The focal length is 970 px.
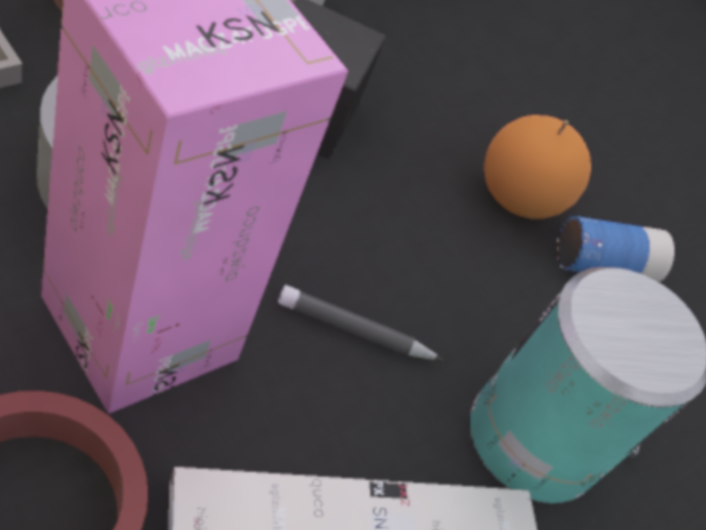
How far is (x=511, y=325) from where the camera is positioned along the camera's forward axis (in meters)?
0.564

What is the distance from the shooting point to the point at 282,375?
497 millimetres

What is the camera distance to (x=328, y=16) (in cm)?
59.1

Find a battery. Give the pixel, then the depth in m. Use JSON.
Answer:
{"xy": [613, 247], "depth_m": 0.586}

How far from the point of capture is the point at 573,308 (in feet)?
1.418

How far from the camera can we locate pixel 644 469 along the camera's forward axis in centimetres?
52.9

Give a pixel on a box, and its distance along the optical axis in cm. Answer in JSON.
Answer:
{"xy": [176, 160], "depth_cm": 32.8}

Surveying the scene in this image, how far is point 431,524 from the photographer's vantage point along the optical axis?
1.484ft

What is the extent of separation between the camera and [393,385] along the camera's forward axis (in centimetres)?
51.4

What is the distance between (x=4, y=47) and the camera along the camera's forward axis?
559 mm
